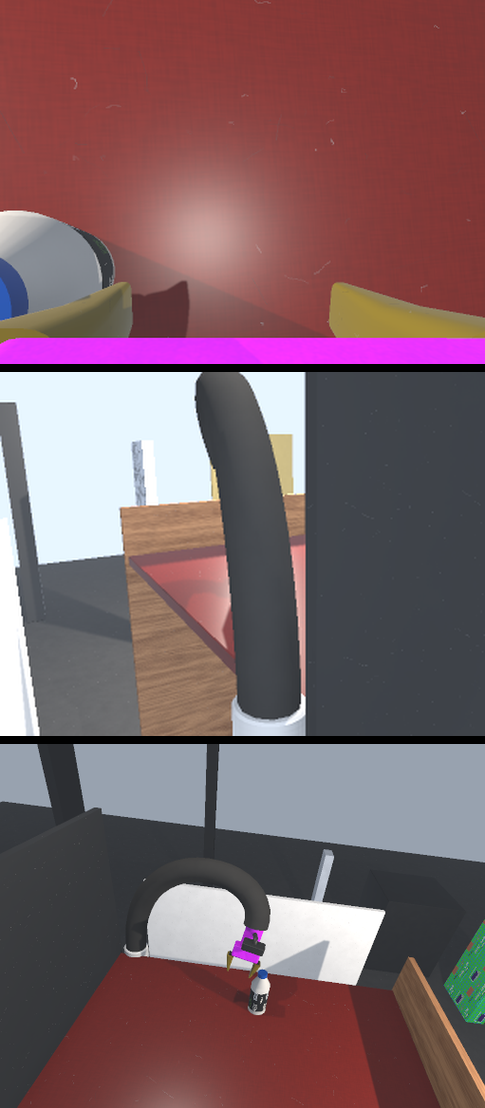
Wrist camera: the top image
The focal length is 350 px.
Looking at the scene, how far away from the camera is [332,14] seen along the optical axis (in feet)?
1.049

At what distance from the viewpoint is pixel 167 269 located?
0.235 metres

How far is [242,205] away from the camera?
0.262 m

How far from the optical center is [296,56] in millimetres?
301

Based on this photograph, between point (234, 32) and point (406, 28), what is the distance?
160 mm

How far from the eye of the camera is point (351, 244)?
0.284 metres

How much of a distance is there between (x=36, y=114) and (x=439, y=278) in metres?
0.339

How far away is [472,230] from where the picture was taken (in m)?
0.322

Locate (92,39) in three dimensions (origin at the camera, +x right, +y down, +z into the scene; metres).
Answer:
(-0.110, -0.102, 0.252)

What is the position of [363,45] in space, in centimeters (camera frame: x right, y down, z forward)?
(10.0, -11.4, 32.4)

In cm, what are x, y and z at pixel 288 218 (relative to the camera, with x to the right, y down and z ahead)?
(3.4, 2.9, 27.1)

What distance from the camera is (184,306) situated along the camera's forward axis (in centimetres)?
23.4

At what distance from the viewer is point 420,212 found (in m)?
0.309

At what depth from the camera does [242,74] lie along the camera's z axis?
11.15 inches

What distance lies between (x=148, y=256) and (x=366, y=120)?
0.211m
